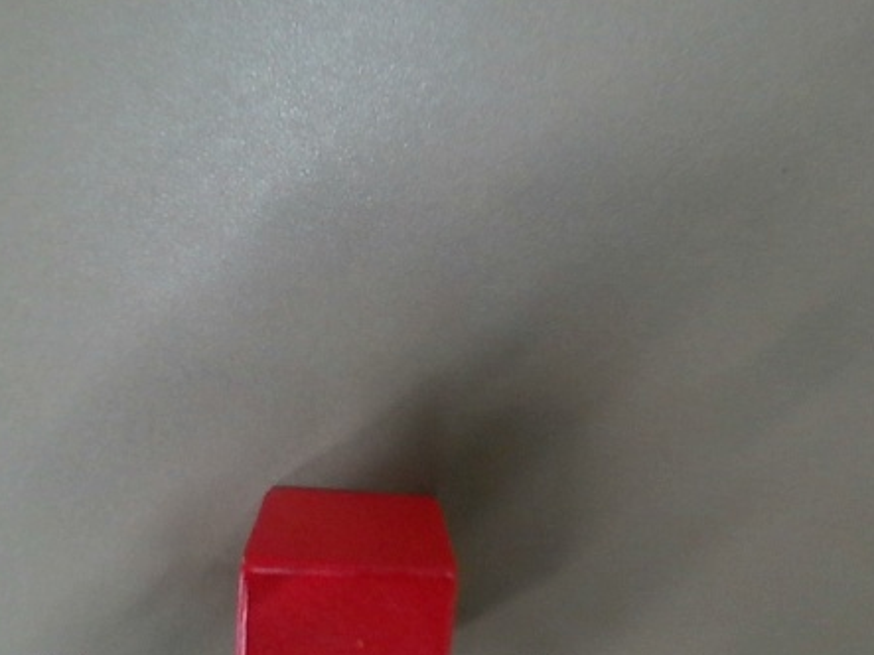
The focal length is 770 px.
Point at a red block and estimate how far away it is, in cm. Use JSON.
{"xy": [350, 575], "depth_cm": 16.1}
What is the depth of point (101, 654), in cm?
22.1
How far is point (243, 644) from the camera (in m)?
0.163
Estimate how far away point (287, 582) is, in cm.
16.1
